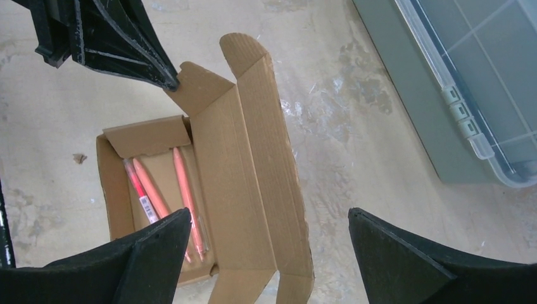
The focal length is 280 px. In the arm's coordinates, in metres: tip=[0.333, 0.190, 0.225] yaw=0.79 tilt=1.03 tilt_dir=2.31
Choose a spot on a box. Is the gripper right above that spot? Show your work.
Box: pixel (232, 137)
Where the gripper would land: (260, 208)
Gap right in the picture ~ -0.027 m
Gap up in the picture ~ 0.067 m
Picture right, in the arm's axes = (cos(yaw), sin(yaw)) = (cos(0.79), sin(0.79)) = (0.704, 0.710)
Picture up, in the arm's axes = (-sin(yaw), cos(yaw)) = (-0.710, 0.704)
Move = gap right * picture right + gap up * picture up = -0.027 * (0.704, 0.710) + 0.067 * (-0.710, 0.704) = (-0.067, 0.028) m
Goal = tip + move = (0.333, 0.190) + (-0.067, 0.028) = (0.266, 0.218) m
Distance to move = sqrt((-0.067)**2 + 0.028**2) = 0.073 m
Lined up (within 0.02 m)? 0.073 >= 0.02, so no
